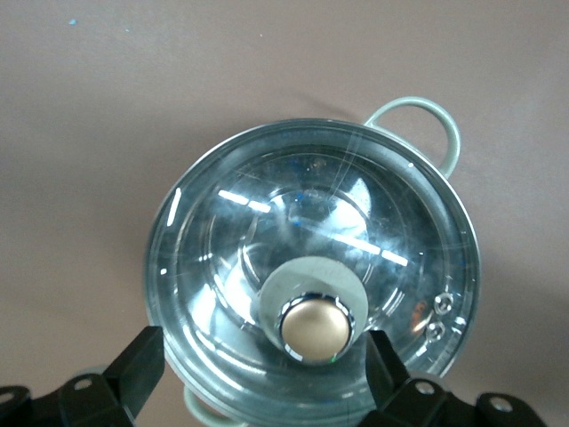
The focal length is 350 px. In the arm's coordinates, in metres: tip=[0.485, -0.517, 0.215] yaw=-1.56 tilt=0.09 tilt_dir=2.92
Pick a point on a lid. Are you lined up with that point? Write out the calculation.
Lid: pixel (267, 222)
Going straight down, the gripper lands at: (271, 311)
Offset right in the image ≈ -0.013 m
Offset up in the image ≈ 0.026 m
Image right, in the arm's axes = (cos(yaw), sin(yaw)) = (cos(-1.56), sin(-1.56)) = (0.011, -1.000)
Image up, in the arm's axes = (-sin(yaw), cos(yaw)) = (1.000, 0.011)
Move = offset right × image right + offset up × image up = -0.013 × (0.011, -1.000) + 0.026 × (1.000, 0.011) = (0.026, 0.013) m
Goal = tip + move = (0.485, -0.517) + (0.026, 0.013) = (0.511, -0.504) m
Length of the move = √(0.026² + 0.013²) = 0.029 m
Lined up (within 0.02 m)? 0.029 ≥ 0.02, so no
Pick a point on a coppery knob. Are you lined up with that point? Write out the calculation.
Coppery knob: pixel (316, 328)
Going straight down, the gripper lands at: (271, 311)
Offset right in the image ≈ 0.025 m
Offset up in the image ≈ -0.003 m
Image right, in the arm's axes = (cos(yaw), sin(yaw)) = (cos(-1.56), sin(-1.56)) = (0.011, -1.000)
Image up, in the arm's axes = (-sin(yaw), cos(yaw)) = (1.000, 0.011)
Move = offset right × image right + offset up × image up = 0.025 × (0.011, -1.000) + (-0.003) × (1.000, 0.011) = (-0.003, -0.025) m
Goal = tip + move = (0.485, -0.517) + (-0.003, -0.025) = (0.482, -0.542) m
Length of the move = √((-0.003)² + (-0.025)²) = 0.025 m
Lined up (within 0.02 m)? 0.025 ≥ 0.02, so no
